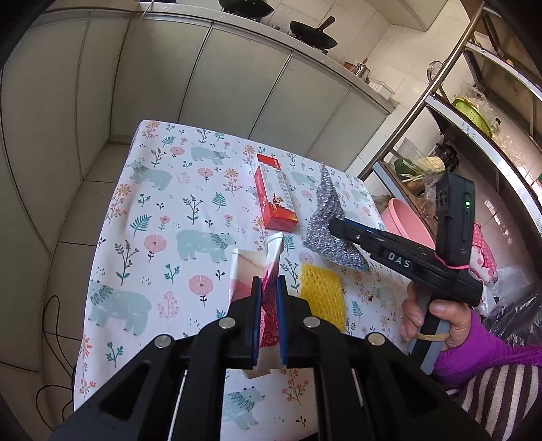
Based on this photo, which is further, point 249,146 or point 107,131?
point 107,131

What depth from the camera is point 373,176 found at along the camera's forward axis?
3.918 feet

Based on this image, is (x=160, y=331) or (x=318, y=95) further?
(x=318, y=95)

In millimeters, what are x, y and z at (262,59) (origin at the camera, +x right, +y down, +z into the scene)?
(-33, -780, 719)

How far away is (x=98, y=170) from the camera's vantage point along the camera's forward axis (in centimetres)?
69.2

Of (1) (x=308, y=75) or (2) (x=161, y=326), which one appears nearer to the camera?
(2) (x=161, y=326)

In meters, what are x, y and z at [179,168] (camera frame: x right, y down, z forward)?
(-0.126, -0.087, 0.263)

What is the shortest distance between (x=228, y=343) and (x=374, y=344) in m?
0.054

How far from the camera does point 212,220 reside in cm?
23.7

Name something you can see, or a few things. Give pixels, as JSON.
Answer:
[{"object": "yellow foam net", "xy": [320, 292]}]

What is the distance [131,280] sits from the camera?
15.1 cm

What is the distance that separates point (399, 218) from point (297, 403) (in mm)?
580

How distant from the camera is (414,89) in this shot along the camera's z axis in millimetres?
858

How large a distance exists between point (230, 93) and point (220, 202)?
851 millimetres

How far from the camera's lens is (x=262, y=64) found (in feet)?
2.422

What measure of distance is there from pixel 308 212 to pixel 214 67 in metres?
0.847

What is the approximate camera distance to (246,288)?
127mm

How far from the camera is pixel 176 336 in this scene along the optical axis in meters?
0.145
